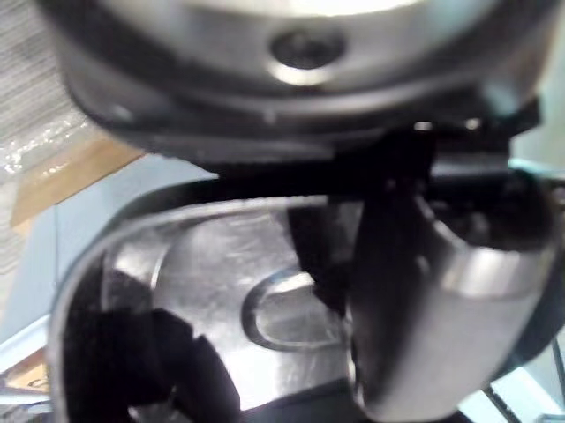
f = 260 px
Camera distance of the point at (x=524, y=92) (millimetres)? It's roughly 67 millimetres from the lens.
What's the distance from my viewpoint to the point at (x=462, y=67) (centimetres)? Maybe 5.5 centimetres.
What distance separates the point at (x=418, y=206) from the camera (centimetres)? About 4.0 centimetres from the camera.
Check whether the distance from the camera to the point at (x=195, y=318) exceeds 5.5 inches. no
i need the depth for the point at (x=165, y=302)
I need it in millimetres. Depth: 81 millimetres.
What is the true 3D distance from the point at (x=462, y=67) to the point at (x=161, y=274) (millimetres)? Estimated: 91 millimetres.
